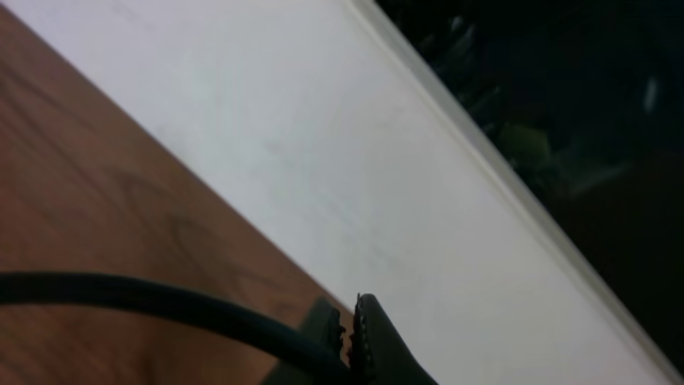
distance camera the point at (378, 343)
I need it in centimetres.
7 centimetres.
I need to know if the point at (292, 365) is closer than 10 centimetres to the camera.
Yes.
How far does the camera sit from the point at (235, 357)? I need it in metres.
0.45 metres.
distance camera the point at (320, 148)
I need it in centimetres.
51 centimetres.
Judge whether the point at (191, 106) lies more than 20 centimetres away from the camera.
Yes.
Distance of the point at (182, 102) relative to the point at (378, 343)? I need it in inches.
21 inches.
